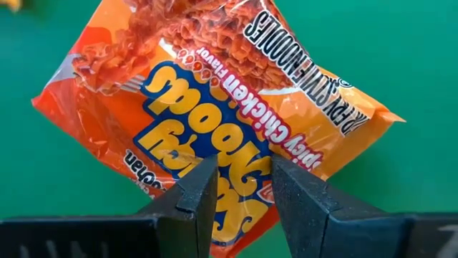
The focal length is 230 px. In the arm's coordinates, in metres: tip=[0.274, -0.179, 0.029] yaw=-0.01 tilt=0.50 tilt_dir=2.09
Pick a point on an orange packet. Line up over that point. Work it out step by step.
Orange packet: at (214, 93)
Going straight down, the gripper lands at: (249, 168)
Offset right in the picture ≈ -0.013 m
Offset up in the picture ≈ 0.032 m
Picture right, in the arm's axes = (cos(yaw), sin(yaw)) = (cos(-0.01), sin(-0.01)) = (1.000, -0.010)
Picture up, in the arm's axes = (-sin(yaw), cos(yaw)) = (0.010, 1.000)
Move = offset right × picture right + offset up × picture up = -0.013 × (1.000, -0.010) + 0.032 × (0.010, 1.000) = (-0.013, 0.032) m
Target = tip + move = (0.274, -0.179) + (-0.013, 0.032) = (0.261, -0.147) m
Length of the move = √((-0.013)² + 0.032²) = 0.035 m
Lined up already (within 0.02 m)? 0.035 ≥ 0.02, so no
